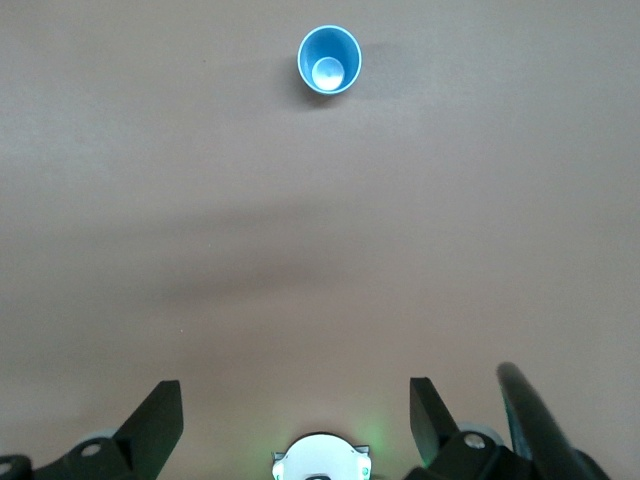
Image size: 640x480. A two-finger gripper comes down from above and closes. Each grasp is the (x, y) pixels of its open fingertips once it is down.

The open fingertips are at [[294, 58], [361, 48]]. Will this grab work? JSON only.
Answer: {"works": true}

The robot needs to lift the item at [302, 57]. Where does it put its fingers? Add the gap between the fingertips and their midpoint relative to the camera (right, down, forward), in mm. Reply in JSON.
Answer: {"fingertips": [[295, 63], [362, 63]], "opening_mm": 90, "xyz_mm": [9, -241, 522]}

